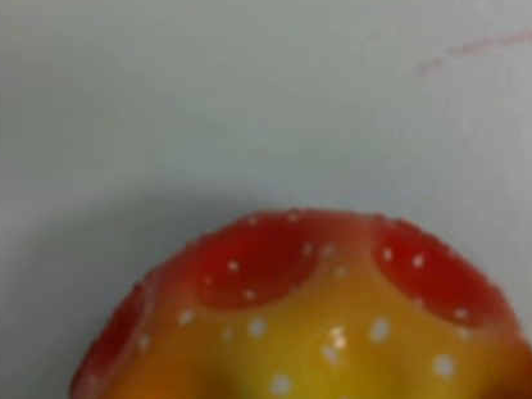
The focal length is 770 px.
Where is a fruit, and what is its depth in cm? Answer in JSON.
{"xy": [319, 363], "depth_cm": 7.9}
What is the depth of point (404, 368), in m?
0.079
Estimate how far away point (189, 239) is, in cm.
13.6
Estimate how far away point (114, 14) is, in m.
0.135
